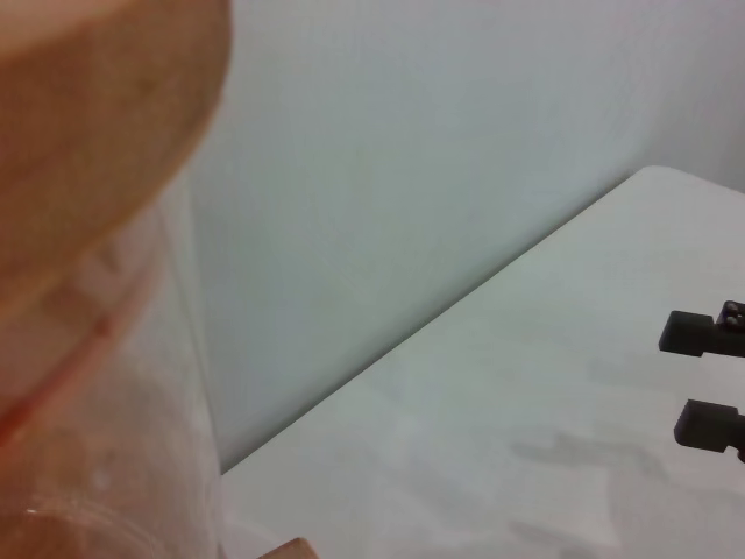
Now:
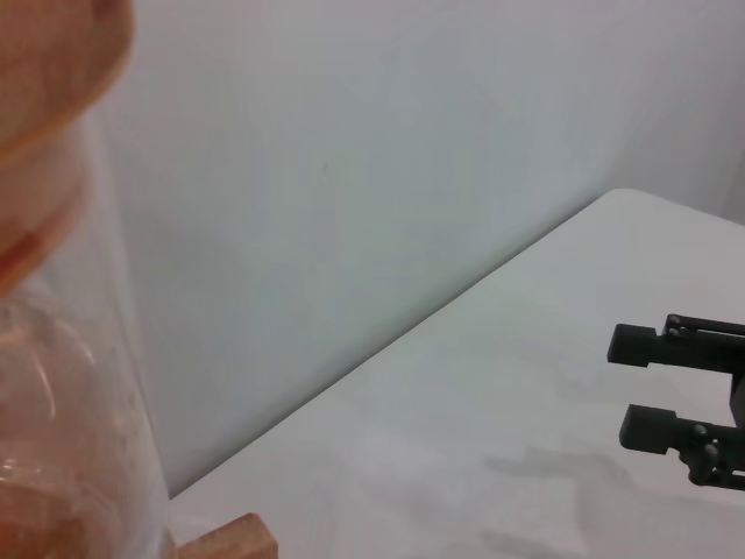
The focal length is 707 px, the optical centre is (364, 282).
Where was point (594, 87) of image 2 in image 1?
[635, 58]
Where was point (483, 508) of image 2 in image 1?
[512, 496]
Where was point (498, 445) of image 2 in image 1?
[527, 430]
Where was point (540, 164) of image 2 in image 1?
[575, 138]
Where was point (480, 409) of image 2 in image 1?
[507, 392]
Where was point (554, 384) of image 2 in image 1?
[584, 369]
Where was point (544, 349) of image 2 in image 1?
[573, 332]
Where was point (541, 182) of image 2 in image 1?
[575, 156]
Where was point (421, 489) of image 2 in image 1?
[448, 475]
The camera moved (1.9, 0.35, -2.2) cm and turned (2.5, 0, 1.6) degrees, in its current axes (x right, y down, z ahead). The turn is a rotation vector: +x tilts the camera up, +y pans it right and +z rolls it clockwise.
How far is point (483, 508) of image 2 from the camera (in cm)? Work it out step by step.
In image 1: (512, 496)
Lens distortion: small
Without the rotation = (512, 496) rotated by (-2.5, 0, -1.6) degrees = (521, 526)
Shift in x = 521 − 483 = 38 px
Pixels from centre = 521 − 364 = 157 px
Depth = (focal length × move right − pixels from centre × move ahead) ÷ shift = (707 × 1.9 − 157 × (-2.2)) ÷ 38 = (1343.3 − (-345.4)) ÷ 38 = 1688.7 ÷ 38 = 44.4 cm
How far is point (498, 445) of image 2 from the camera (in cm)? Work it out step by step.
In image 1: (527, 430)
Lens distortion: small
Without the rotation = (527, 430) rotated by (-2.5, 0, -1.6) degrees = (533, 458)
Shift in x = 533 − 498 = 35 px
Pixels from centre = 533 − 364 = 169 px
Depth = (focal length × move right − pixels from centre × move ahead) ÷ shift = (707 × 1.9 − 169 × (-2.2)) ÷ 35 = (1343.3 − (-371.8)) ÷ 35 = 1715.1 ÷ 35 = 49.0 cm
